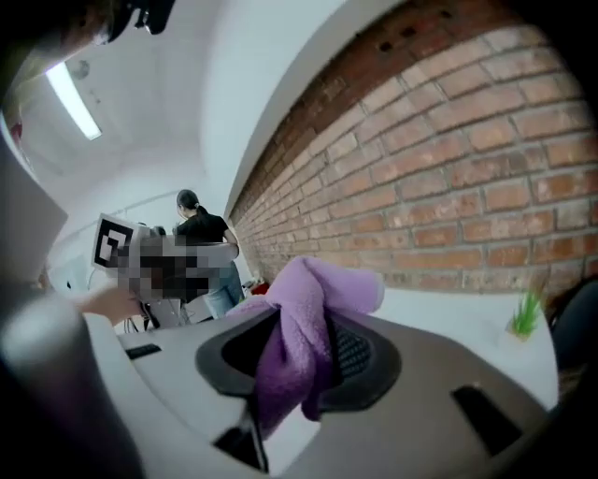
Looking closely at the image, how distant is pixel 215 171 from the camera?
1317mm

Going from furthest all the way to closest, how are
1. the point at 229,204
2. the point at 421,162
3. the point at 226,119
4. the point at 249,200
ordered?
the point at 229,204 → the point at 249,200 → the point at 226,119 → the point at 421,162

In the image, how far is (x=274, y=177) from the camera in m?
0.729

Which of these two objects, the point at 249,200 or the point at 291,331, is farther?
the point at 249,200

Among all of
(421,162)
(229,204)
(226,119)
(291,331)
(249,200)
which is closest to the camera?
(291,331)

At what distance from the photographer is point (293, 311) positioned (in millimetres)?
90

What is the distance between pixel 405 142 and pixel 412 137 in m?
0.021

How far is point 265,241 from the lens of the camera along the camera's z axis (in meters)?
1.140

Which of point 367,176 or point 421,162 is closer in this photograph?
point 421,162

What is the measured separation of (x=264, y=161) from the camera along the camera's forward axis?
0.753 m

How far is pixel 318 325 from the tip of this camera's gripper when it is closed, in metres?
0.029

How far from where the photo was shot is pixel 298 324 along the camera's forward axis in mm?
87

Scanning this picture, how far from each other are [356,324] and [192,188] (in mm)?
2780

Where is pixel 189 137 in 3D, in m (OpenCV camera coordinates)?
(-2.090, -1.905, 1.933)

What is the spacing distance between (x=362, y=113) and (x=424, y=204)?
0.285 meters

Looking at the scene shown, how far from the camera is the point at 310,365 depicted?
0.074m

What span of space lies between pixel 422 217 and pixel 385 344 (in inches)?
13.96

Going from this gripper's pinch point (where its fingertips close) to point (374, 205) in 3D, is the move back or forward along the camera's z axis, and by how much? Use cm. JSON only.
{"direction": "forward", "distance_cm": 26.1}

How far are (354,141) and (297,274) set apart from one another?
0.412 metres

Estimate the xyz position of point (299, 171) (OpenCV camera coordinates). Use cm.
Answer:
(0.2, -27.7, 56.4)

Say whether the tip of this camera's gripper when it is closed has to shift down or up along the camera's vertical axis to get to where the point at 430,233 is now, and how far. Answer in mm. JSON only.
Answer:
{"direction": "up", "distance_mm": 62}

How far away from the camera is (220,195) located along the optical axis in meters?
1.470

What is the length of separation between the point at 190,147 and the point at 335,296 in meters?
3.249

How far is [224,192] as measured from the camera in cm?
119.8

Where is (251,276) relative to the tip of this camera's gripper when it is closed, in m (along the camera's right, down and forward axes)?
(-0.783, 0.607, 2.140)

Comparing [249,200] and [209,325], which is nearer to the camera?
[209,325]

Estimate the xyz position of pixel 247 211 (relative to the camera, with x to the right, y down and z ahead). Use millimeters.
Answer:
(-504, -245, 1311)
